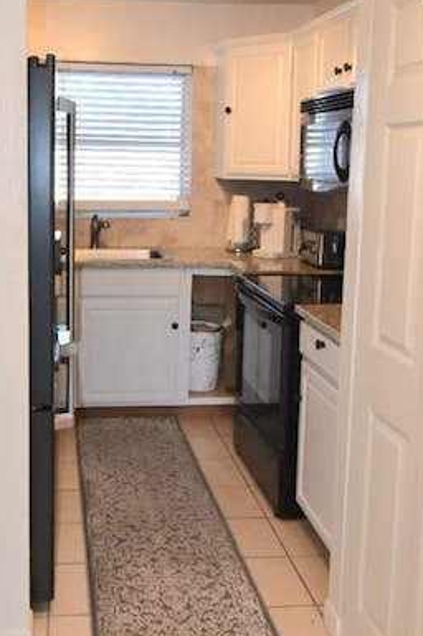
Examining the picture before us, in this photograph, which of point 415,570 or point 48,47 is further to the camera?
point 48,47

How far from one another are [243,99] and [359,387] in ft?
7.21

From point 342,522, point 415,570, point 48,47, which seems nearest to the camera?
point 415,570

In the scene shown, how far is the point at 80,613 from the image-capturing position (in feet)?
7.82

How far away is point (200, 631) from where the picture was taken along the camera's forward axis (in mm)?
2349

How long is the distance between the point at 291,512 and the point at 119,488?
0.79m

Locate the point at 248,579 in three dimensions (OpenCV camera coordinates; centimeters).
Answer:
(12, 95, 266)

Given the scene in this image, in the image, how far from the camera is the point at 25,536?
2.09 metres

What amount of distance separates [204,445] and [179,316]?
2.35 feet

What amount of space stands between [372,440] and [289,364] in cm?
85

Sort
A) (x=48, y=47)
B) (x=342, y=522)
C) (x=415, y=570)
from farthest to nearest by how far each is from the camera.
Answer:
(x=48, y=47) > (x=342, y=522) > (x=415, y=570)

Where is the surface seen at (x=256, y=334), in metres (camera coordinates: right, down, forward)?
(0.20, 0.06, 3.31)

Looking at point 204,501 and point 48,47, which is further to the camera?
point 48,47

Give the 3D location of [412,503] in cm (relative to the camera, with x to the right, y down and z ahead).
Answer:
(50, 46, 187)

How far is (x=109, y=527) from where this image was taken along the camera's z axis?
2.92 m

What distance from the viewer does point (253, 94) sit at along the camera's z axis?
3.76m

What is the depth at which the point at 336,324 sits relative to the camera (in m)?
2.54

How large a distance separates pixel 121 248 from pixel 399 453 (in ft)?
8.27

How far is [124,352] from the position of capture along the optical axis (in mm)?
3837

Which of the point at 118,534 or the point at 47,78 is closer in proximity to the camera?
the point at 47,78

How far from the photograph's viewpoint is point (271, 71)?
3716 mm

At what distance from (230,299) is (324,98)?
1553mm

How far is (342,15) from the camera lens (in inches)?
119
